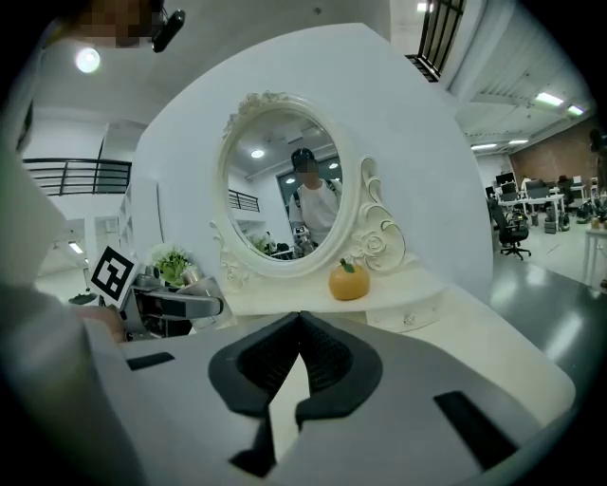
Between the spot at pixel 368,275 and the spot at pixel 349,252, the one closer to the camera is the spot at pixel 368,275.
Between the spot at pixel 323,233 and the spot at pixel 333,290, the one closer to the camera is the spot at pixel 333,290.
Between the spot at pixel 413,319 and the spot at pixel 362,198, the one closer to the camera is the spot at pixel 413,319.
The spot at pixel 331,140 sits 38.4 centimetres from the camera.
As the crow flies, the spot at pixel 333,290 to the spot at pixel 362,198 is 24.6 centimetres.
